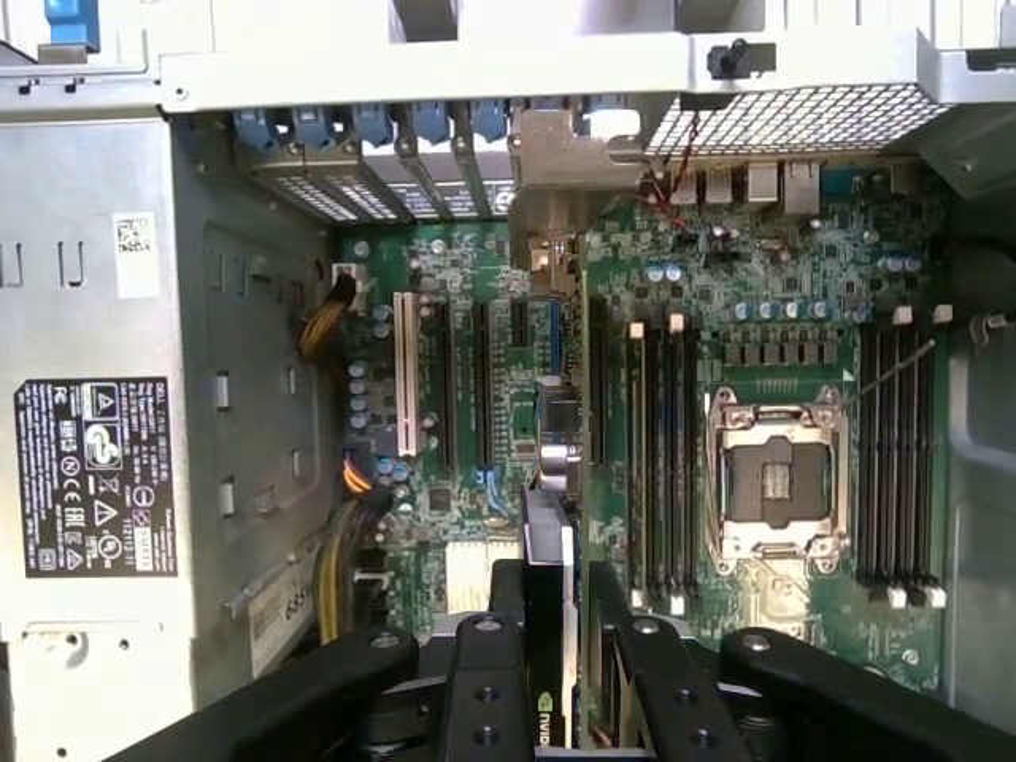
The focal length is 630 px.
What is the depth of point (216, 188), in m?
0.218
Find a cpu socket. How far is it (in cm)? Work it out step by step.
Position in the image: (778, 456)
Endpoints: (777, 406), (779, 557)
Size in the image = sqrt((779 - 777)^2 + (557 - 406)^2) = 151 px
Physical size ≈ 8.2 cm
Depth = focal length * physical size / size in the image = 630 * 8.2 / 151 = 34.2 cm
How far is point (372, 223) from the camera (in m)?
0.334
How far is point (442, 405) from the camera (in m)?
0.337
